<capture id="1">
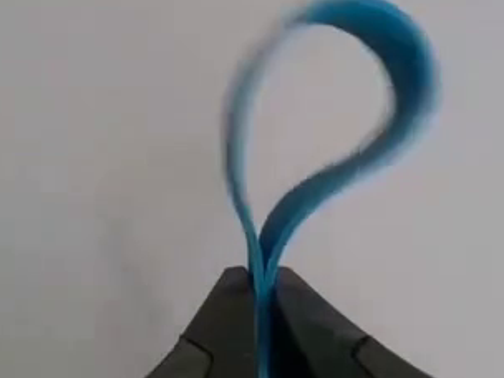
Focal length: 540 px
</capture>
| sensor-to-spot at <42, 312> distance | 0.17 metres |
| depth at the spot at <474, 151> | 0.20 metres |
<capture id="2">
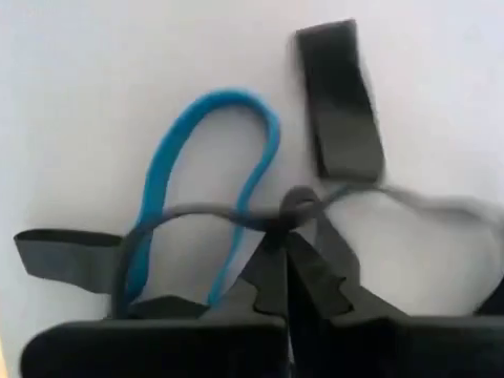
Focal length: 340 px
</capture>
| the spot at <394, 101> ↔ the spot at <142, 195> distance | 0.11 metres |
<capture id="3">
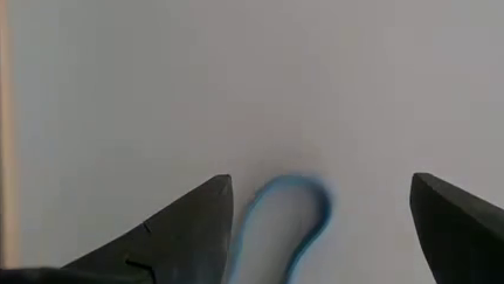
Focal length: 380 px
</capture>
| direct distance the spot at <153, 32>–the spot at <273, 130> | 0.08 metres |
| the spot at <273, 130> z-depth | 0.20 metres |
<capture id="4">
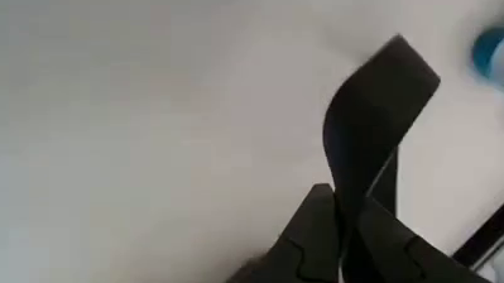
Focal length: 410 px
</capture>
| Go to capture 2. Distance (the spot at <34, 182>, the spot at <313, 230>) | 0.13 metres |
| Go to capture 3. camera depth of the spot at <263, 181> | 0.20 metres |
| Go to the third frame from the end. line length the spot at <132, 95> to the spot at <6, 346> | 0.15 metres |
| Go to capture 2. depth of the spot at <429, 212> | 0.12 metres |
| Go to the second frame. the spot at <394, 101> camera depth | 0.12 metres |
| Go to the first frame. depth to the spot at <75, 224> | 0.17 metres |
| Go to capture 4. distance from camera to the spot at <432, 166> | 0.26 metres |
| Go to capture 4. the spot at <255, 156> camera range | 0.21 metres |
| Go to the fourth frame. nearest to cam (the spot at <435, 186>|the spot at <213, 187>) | the spot at <213, 187> |
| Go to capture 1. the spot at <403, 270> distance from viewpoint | 0.19 metres |
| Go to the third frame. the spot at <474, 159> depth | 0.19 metres |
